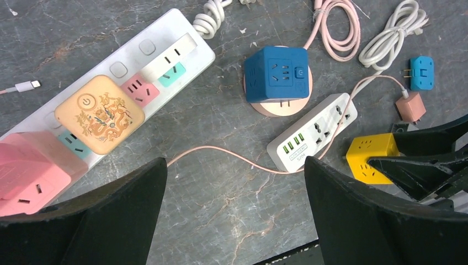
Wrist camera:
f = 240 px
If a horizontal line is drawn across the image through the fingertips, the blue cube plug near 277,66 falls above it.
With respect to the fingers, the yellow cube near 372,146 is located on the right.
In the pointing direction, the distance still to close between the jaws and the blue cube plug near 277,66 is 0.150 m.
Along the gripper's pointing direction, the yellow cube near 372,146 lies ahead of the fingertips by 0.138 m.
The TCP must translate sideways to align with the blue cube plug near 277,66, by 0.048 m right.
